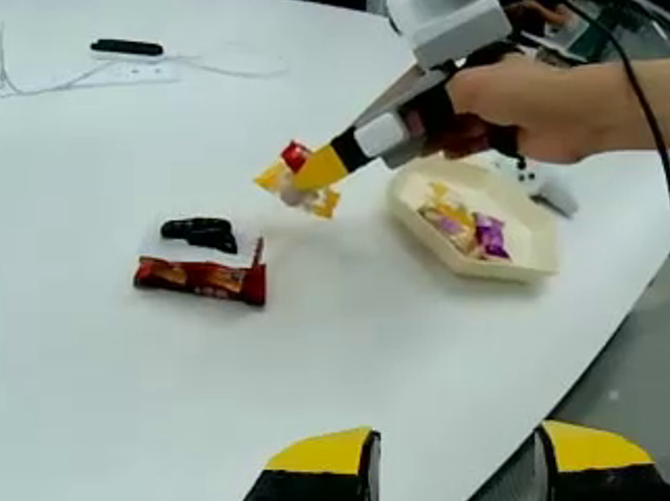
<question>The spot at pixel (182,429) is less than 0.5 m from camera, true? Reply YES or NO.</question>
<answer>YES</answer>
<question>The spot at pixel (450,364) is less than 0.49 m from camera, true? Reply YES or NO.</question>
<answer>YES</answer>
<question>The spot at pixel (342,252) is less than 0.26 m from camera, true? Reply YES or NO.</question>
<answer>NO</answer>
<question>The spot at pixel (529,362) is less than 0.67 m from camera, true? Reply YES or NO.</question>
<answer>YES</answer>
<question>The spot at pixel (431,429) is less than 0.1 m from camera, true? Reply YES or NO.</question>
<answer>NO</answer>
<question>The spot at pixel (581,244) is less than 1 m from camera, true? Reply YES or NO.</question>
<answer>YES</answer>
